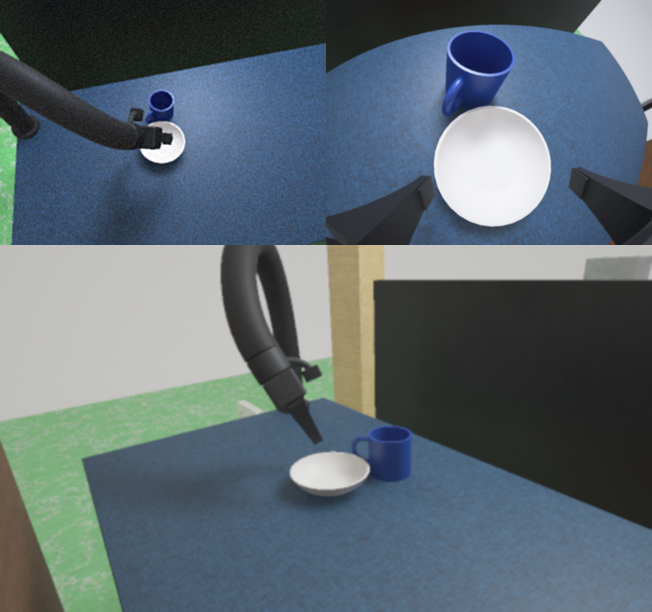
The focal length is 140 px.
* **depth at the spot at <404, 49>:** 8.5 inches
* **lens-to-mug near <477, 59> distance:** 8.4 inches
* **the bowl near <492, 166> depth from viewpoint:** 7.3 inches
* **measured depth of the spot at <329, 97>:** 5.6 inches
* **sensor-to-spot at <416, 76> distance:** 8.1 inches
